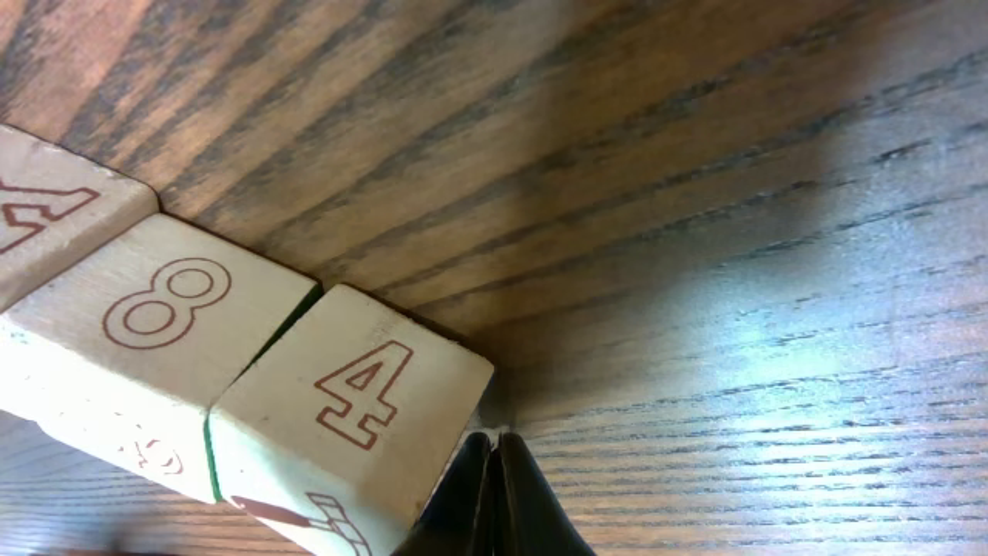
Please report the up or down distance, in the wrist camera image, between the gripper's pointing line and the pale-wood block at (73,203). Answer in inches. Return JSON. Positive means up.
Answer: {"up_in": 1.9}
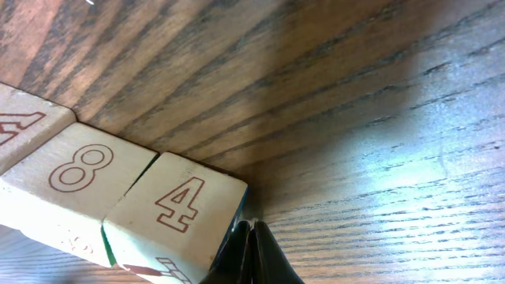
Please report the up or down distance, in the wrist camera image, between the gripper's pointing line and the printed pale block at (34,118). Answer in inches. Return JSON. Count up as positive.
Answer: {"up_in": 1.7}
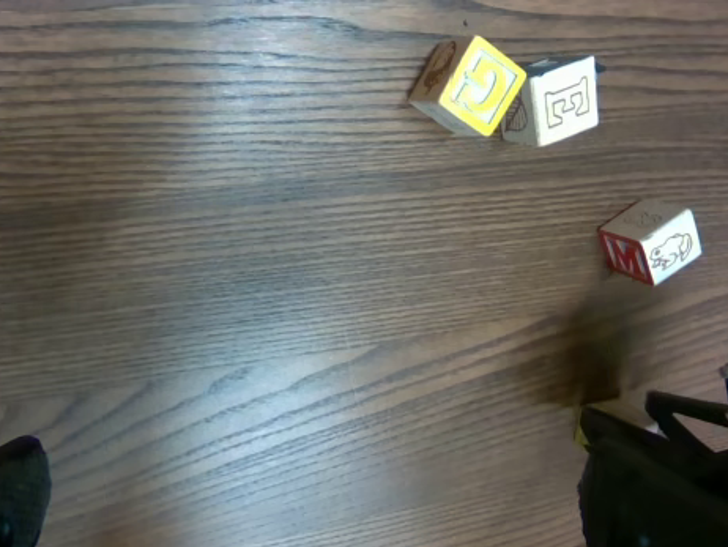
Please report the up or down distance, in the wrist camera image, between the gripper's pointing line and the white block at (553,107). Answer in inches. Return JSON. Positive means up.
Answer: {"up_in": 1.8}
